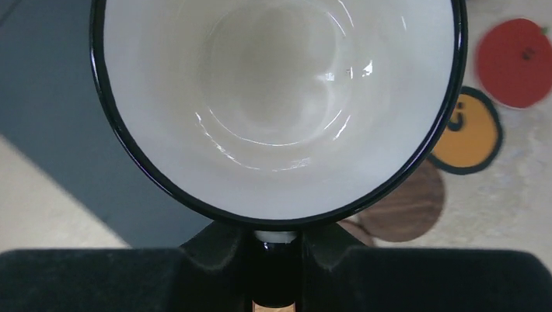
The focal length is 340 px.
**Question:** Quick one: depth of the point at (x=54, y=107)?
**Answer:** Approx. 280 mm.

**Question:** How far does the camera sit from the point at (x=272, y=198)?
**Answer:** Approx. 99 mm.

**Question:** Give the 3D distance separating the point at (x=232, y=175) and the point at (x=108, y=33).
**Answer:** Approx. 51 mm.

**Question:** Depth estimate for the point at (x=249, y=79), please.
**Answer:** Approx. 117 mm.

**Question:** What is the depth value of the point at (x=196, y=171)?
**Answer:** Approx. 96 mm.

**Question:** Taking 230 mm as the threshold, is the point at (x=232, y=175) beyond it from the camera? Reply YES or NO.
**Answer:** NO.

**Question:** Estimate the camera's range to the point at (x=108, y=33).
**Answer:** Approx. 87 mm.

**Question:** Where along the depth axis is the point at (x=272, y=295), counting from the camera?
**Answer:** Approx. 105 mm.

